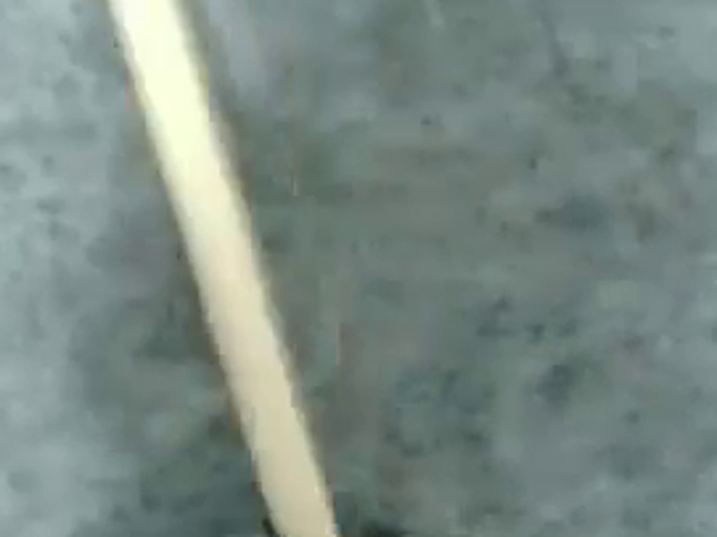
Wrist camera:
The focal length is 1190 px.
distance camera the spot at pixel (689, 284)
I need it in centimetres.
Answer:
Around 12.7 cm
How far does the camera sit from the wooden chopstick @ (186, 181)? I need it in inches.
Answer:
Around 4.9 in
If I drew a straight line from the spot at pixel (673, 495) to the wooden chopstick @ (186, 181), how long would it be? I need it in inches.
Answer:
Around 2.5 in
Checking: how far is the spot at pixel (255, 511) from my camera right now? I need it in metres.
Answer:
Around 0.128 m
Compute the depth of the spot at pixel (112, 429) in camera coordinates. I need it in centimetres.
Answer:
Around 12.6 cm
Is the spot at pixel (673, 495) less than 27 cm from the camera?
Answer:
Yep
